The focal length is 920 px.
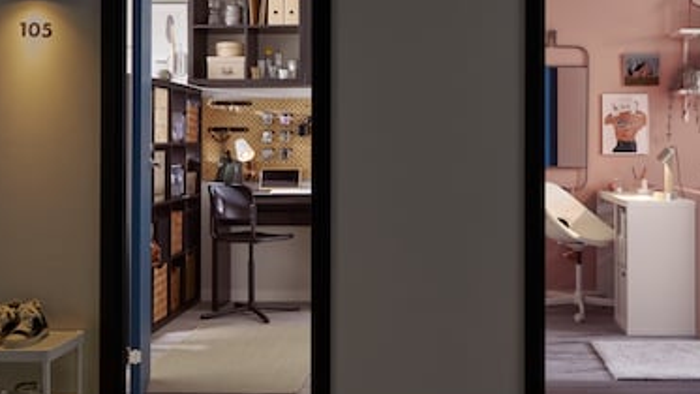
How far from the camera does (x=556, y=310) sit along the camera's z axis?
250 inches

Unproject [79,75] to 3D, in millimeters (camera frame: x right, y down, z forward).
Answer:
(-1044, -472, 3676)

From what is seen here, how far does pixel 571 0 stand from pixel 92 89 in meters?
4.03

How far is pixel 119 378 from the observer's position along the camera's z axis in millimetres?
3696

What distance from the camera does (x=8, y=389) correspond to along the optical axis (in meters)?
3.75

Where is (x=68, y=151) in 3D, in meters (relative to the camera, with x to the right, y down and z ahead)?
(-1.09, -0.18, 3.69)

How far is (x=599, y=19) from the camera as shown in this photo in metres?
6.56

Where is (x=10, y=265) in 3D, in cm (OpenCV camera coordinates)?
(-131, 26, 373)

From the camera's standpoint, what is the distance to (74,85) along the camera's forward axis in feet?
12.1

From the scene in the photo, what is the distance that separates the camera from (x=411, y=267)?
141 inches

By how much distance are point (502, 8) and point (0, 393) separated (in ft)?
7.83

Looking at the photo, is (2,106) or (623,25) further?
(623,25)

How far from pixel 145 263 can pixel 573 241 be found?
3065 millimetres

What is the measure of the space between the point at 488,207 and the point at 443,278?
33 centimetres

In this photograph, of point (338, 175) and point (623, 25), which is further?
point (623, 25)

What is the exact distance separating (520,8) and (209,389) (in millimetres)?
2284

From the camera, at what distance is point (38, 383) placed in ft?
12.1

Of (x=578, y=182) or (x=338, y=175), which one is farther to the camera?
(x=578, y=182)

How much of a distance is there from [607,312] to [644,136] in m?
1.32

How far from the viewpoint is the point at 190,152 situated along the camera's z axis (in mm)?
6817

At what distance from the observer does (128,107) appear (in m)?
3.73
